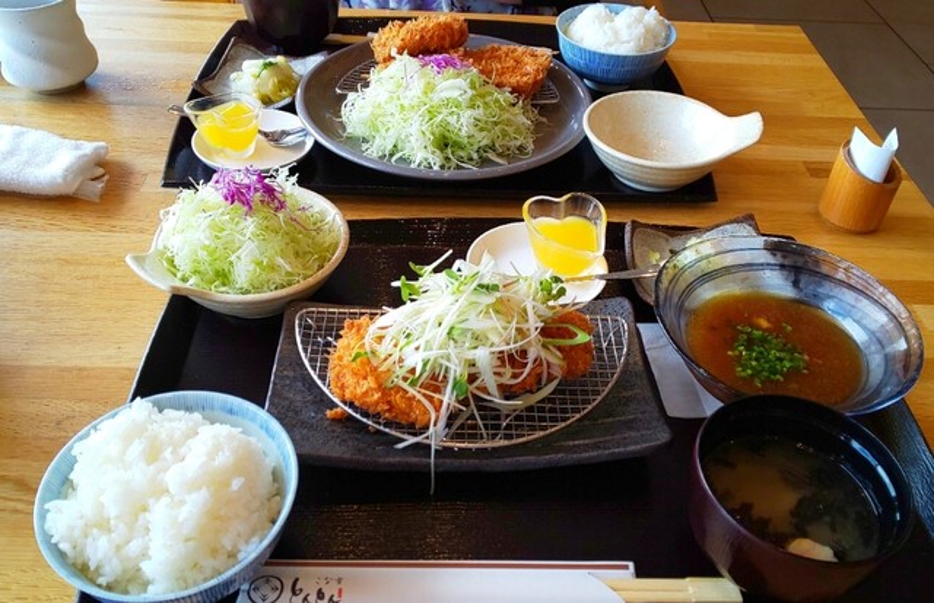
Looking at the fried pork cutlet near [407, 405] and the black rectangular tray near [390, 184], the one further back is the black rectangular tray.
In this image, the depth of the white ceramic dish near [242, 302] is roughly 658 millimeters.
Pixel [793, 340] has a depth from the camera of 660 millimeters.
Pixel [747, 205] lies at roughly 834 millimeters from the camera.
